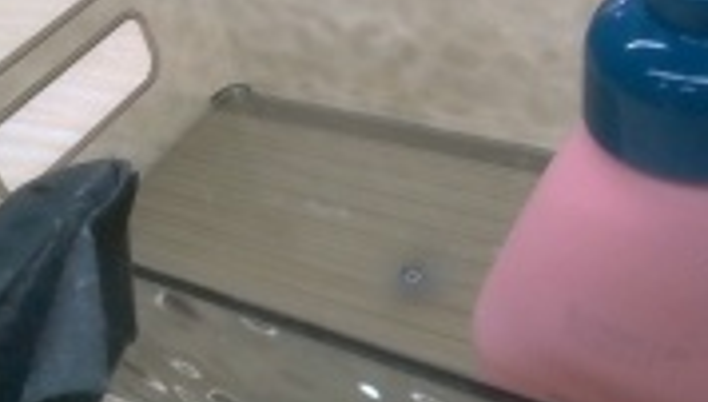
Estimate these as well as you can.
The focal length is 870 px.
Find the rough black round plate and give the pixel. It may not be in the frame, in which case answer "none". none
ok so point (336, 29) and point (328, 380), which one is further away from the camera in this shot point (336, 29)
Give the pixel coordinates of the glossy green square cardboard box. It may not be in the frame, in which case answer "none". none
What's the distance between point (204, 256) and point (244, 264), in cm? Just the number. 1.6
